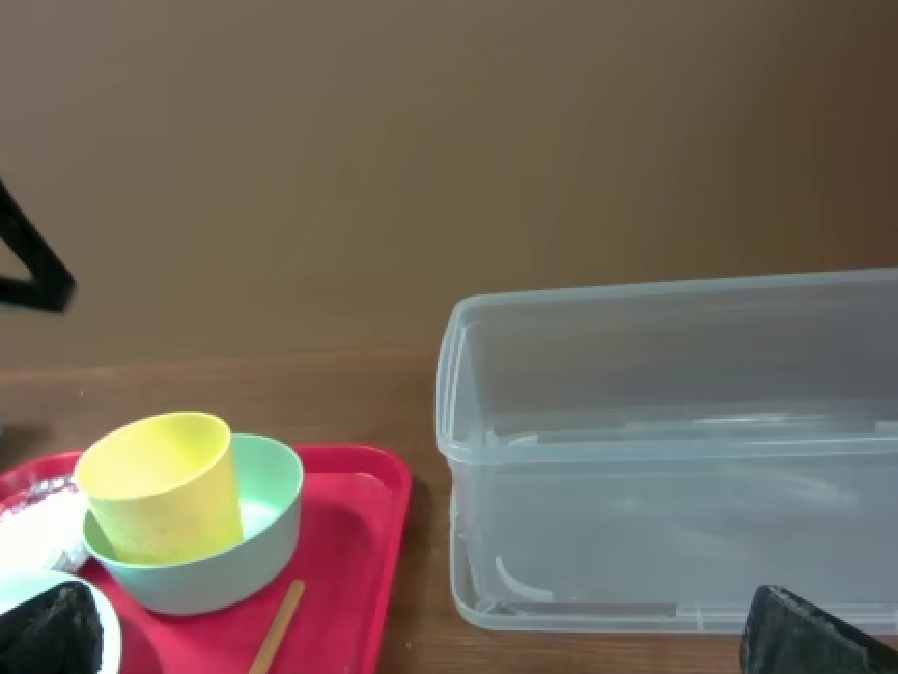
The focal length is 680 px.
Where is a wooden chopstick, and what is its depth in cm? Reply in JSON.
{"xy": [264, 660], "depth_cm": 31.2}
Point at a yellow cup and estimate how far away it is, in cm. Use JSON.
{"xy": [175, 500], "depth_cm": 30.7}
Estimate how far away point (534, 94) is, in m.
0.518
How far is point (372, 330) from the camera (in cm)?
63.0
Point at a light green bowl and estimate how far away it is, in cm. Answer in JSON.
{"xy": [193, 587], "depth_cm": 32.5}
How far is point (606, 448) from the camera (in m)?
0.275
